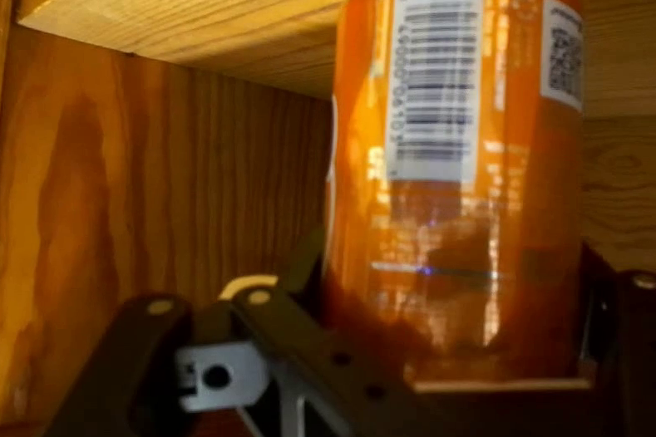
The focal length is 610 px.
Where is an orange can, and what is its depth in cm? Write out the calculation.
Position in the image: (452, 192)
Endpoints: (330, 170), (580, 173)
Span in the image = √((580 − 330)² + (173 − 170)²) = 250 px
True span ≈ 5.3 cm
Distance = focal length × true span / span in the image = 610 × 5.3 / 250 = 12.9 cm
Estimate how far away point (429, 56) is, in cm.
12.2
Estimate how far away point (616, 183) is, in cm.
50.3
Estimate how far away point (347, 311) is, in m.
0.127
